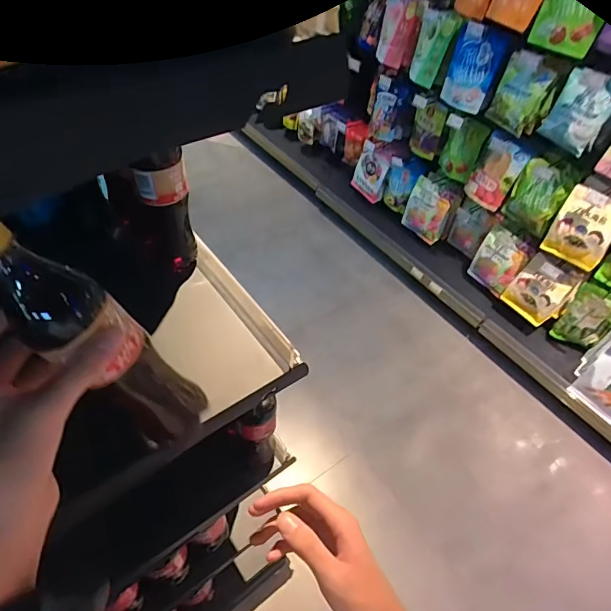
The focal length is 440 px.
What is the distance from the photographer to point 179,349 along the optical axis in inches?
21.10

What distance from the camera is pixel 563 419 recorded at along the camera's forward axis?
5.967ft

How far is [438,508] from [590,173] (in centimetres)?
136.4

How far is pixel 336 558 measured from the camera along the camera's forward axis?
0.36 m

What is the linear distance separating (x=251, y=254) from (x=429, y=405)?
1.03 m

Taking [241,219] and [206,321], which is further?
[241,219]

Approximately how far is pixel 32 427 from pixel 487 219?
195.4cm

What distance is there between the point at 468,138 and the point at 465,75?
0.814ft

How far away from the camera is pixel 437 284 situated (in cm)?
207.5

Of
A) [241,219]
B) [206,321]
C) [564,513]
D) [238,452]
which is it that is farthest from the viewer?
[241,219]

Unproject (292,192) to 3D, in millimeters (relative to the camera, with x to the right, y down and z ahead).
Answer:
(-72, -618, 2421)

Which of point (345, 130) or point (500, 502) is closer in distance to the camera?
point (500, 502)

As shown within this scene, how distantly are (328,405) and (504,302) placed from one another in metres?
0.90

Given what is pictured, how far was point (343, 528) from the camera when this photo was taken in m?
0.38

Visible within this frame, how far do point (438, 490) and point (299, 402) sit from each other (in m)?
0.65

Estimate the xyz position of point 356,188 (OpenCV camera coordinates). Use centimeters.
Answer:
(27.9, -64.3, 243.0)

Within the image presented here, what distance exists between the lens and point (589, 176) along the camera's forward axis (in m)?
1.60

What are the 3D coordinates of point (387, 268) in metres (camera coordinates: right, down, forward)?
(0.421, -0.189, 2.274)

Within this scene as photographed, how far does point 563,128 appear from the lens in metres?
1.51

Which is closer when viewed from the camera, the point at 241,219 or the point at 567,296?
the point at 567,296

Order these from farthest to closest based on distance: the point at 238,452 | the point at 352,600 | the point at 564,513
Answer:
the point at 564,513 → the point at 238,452 → the point at 352,600

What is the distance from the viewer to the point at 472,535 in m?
1.66

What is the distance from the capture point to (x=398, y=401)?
180.7cm
